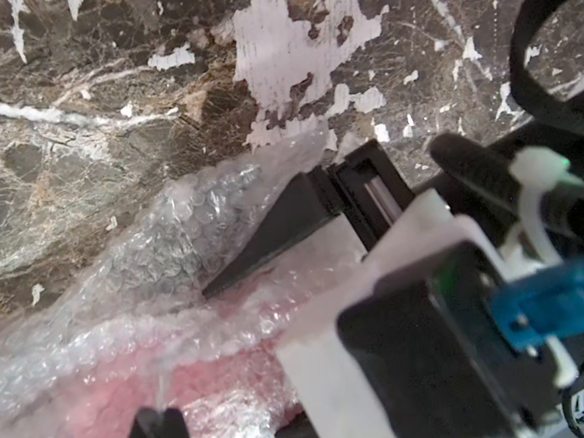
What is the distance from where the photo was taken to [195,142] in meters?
0.22

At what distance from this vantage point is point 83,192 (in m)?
0.19

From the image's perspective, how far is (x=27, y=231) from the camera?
0.18m

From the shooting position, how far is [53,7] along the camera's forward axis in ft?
0.52

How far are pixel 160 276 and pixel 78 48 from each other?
0.11m

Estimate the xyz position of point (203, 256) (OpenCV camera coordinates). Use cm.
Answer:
(-4.8, 1.8, 23.7)

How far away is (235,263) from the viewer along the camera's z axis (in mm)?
211

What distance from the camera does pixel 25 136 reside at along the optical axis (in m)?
0.17

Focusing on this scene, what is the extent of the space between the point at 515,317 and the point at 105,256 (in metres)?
0.16

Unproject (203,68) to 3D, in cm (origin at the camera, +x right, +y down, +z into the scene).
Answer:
(-4.2, -6.7, 20.8)

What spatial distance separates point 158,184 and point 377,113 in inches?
5.45

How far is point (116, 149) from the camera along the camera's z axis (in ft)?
0.64

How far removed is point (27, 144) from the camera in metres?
0.17

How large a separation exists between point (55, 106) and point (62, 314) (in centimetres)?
9.4

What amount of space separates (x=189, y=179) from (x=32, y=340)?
10.5cm

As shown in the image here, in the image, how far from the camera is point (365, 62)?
26.8 centimetres

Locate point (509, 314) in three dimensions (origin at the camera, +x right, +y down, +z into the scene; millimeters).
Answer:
(45, 19, 121)

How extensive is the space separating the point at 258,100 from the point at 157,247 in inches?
3.45
